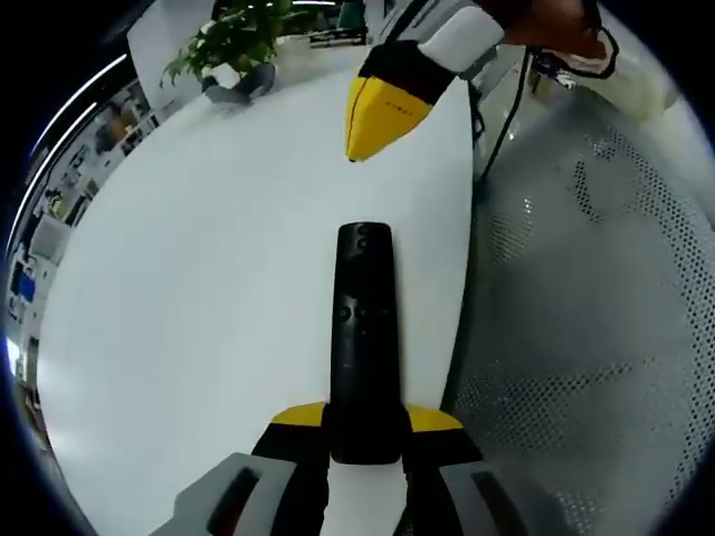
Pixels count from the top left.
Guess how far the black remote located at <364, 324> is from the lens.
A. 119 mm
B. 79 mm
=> A. 119 mm
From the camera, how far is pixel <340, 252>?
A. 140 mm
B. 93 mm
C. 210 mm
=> A. 140 mm
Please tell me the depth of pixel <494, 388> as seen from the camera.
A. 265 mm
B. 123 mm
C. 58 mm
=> B. 123 mm
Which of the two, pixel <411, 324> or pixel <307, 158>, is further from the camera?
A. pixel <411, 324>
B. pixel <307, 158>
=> B. pixel <307, 158>
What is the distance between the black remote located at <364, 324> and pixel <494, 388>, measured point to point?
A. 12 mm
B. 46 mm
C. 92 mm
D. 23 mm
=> C. 92 mm
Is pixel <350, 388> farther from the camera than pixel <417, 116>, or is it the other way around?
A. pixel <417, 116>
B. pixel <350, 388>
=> B. pixel <350, 388>
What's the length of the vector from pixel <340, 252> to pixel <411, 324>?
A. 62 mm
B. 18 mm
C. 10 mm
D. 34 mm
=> A. 62 mm
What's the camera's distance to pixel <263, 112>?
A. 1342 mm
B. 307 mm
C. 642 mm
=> B. 307 mm
